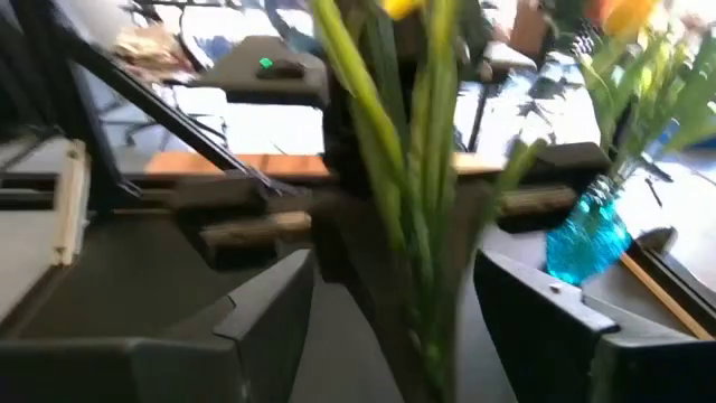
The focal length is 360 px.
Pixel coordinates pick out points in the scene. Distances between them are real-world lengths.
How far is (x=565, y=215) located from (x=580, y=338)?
118 mm

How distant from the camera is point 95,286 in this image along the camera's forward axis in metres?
0.40

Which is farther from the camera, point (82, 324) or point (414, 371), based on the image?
point (82, 324)

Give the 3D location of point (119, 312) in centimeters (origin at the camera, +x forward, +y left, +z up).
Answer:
(37.0, 25.3, -11.5)

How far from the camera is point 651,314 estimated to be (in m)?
0.42

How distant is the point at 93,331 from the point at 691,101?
2.023 ft

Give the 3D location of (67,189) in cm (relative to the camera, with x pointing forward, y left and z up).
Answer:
(43.7, 36.1, 1.4)

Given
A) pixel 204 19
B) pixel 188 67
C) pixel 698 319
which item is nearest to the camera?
pixel 698 319

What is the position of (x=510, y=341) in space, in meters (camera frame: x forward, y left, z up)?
(0.085, -0.034, -0.033)

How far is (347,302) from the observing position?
1.324 feet

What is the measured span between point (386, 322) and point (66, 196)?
484 mm

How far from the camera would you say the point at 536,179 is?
0.16 meters

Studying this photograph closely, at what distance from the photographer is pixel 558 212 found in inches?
6.45

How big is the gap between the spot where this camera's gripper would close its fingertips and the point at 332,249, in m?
0.04

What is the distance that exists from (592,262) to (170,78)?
8.595 feet

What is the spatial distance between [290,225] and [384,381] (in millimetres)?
245

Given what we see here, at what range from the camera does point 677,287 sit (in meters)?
0.44

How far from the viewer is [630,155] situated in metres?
0.38

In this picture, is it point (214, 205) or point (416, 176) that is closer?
point (416, 176)

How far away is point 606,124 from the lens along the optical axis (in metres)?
0.36

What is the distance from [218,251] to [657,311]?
499 mm

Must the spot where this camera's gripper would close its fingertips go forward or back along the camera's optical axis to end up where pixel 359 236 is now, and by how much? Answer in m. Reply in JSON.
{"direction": "forward", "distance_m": 0.025}

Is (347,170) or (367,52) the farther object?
(347,170)

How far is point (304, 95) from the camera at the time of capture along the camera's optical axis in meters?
0.87

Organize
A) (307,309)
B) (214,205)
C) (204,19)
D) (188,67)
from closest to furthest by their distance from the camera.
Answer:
(307,309) < (214,205) < (188,67) < (204,19)

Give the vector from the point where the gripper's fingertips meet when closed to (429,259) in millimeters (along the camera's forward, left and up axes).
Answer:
(18, -12, -2)

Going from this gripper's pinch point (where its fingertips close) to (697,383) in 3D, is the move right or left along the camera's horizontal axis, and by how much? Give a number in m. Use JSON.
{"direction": "right", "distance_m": 0.029}
